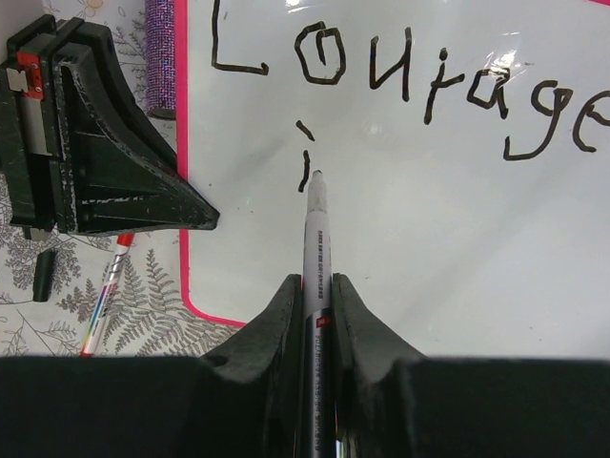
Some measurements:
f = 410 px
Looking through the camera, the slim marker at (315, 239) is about 6.1 in away.
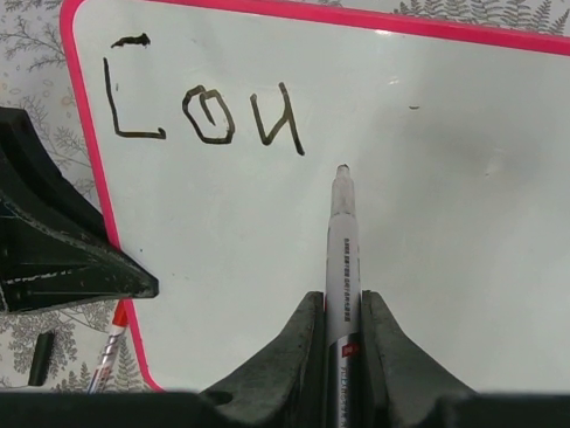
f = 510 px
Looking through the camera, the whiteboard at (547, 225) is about 8.5 in away.
